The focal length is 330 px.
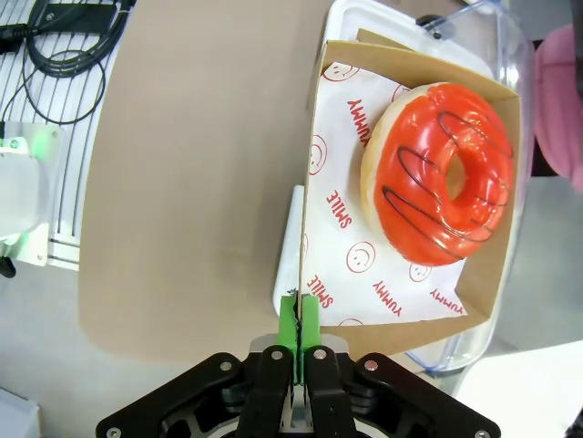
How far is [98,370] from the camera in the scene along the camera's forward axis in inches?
40.90

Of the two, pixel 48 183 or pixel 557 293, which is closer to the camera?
pixel 48 183

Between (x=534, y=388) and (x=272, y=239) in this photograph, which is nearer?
(x=272, y=239)

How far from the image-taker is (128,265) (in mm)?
379

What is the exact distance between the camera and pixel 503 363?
2.042 feet

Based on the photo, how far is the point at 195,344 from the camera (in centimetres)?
41.5

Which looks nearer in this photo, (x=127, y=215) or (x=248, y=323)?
(x=127, y=215)

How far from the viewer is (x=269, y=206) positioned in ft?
1.350

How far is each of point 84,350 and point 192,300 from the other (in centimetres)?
97.1

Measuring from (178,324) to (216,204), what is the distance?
0.166 m

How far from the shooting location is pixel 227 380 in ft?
0.308

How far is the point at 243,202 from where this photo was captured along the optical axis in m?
0.403

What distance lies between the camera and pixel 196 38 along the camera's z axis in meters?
0.355

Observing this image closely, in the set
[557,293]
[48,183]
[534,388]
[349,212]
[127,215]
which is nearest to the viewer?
[349,212]

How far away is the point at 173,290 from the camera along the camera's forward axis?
1.305 ft

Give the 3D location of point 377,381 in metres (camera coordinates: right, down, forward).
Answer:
(0.026, 0.048, 0.092)

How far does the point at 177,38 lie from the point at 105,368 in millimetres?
1187

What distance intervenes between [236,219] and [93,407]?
1.247 metres

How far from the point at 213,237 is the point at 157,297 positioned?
0.108 m

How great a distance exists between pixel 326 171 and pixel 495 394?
2.635 feet

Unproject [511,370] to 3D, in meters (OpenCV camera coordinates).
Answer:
(0.547, 0.357, 0.640)

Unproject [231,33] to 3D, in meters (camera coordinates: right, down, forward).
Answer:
(-0.076, -0.244, 0.365)

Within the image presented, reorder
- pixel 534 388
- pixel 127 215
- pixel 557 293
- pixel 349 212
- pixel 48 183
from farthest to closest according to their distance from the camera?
pixel 557 293
pixel 534 388
pixel 48 183
pixel 127 215
pixel 349 212
